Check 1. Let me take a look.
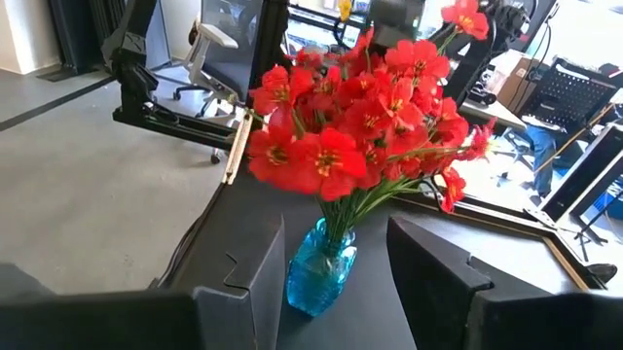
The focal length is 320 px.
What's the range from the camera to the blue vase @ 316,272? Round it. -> Around 0.4 meters.
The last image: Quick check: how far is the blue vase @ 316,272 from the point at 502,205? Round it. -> That's roughly 0.6 meters.
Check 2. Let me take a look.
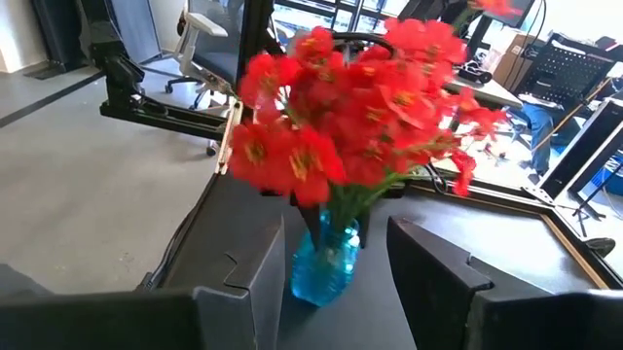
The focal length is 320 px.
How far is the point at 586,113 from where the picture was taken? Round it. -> 2.2 meters, roughly.
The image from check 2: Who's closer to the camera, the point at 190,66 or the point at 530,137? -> The point at 190,66 is closer.
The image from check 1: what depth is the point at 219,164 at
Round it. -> 2.1 meters.
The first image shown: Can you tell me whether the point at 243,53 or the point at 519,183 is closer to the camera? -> Should be the point at 243,53.
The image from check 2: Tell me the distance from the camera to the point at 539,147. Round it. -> That's 2.9 meters.
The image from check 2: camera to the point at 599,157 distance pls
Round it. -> The depth is 2.1 meters.
